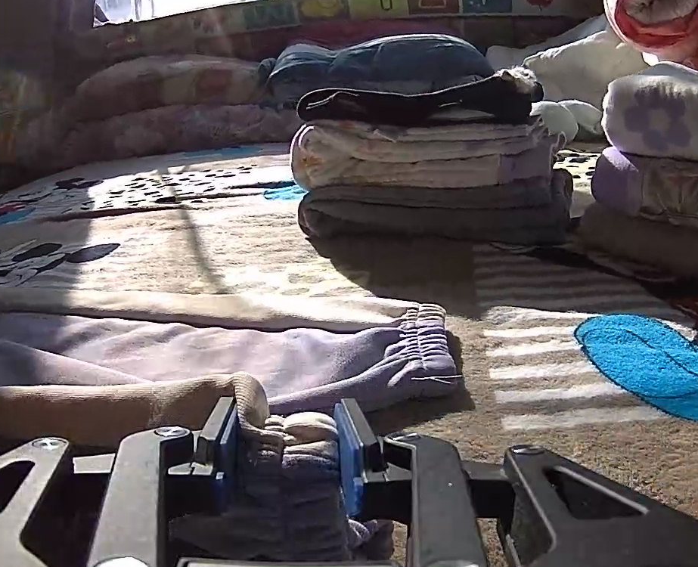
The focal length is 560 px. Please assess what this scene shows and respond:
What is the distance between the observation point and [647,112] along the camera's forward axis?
0.365m

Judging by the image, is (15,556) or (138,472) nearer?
(15,556)

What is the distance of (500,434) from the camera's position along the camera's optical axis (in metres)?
0.236

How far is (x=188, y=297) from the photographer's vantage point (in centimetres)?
39.7

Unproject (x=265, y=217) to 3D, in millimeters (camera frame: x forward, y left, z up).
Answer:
(606, 90, 72)

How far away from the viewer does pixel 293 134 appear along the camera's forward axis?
4.185 feet

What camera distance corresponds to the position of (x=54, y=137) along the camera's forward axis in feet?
4.681

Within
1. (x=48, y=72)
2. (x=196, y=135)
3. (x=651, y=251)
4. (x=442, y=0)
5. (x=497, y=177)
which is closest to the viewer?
(x=651, y=251)

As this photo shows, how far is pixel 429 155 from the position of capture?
489 millimetres

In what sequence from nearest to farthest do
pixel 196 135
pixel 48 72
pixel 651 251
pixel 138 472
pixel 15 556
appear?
pixel 15 556
pixel 138 472
pixel 651 251
pixel 196 135
pixel 48 72

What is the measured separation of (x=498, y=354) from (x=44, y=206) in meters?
0.848

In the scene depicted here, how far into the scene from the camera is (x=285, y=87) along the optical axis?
1.295m

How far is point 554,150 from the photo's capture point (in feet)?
1.558

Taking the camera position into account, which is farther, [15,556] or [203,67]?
[203,67]

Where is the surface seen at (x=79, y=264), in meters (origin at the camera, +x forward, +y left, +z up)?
(0.507, 0.262, 0.019)

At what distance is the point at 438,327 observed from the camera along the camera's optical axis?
31.3cm

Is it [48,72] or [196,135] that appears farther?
[48,72]

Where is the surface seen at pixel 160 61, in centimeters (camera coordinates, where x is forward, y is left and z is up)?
(147.4, 53.2, 64.4)

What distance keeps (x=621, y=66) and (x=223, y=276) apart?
105.0 centimetres

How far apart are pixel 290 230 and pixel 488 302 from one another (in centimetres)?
25.0

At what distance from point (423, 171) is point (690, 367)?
0.294 metres

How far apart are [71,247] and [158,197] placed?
9.32 inches

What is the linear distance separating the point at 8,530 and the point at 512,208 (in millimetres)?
468
